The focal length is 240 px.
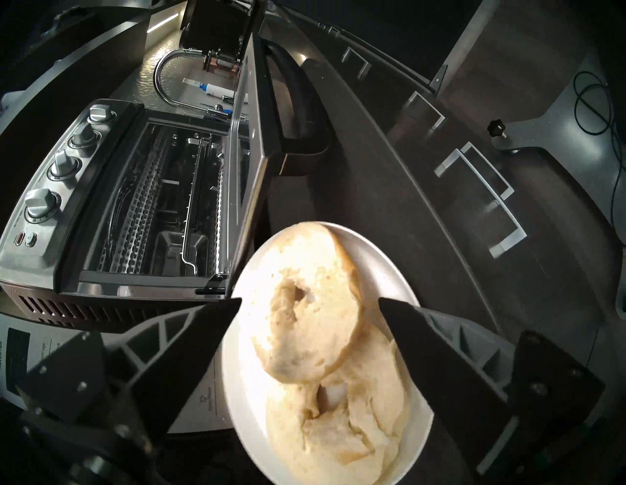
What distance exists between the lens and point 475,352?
6.7cm

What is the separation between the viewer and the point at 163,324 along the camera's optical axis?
76 millimetres

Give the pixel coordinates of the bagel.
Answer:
(312, 298)

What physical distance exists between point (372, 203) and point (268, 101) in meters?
0.114

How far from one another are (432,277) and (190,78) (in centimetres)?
168.9

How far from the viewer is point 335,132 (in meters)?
0.218

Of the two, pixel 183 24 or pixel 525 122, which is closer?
pixel 525 122

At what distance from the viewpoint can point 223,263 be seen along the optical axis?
0.279 m

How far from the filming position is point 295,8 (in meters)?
0.745

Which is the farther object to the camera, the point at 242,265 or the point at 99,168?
the point at 99,168

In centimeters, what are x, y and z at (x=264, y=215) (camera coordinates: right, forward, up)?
(-7.4, 37.5, 4.1)

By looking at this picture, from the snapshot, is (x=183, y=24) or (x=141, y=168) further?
(x=183, y=24)

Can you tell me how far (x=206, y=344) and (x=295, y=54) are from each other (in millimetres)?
437

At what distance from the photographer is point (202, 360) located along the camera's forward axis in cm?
8.4

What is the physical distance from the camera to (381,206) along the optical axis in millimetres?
155

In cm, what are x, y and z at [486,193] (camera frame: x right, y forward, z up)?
(15.1, 18.9, 4.1)

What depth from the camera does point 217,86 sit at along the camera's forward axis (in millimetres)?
1230

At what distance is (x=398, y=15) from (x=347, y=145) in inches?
43.83
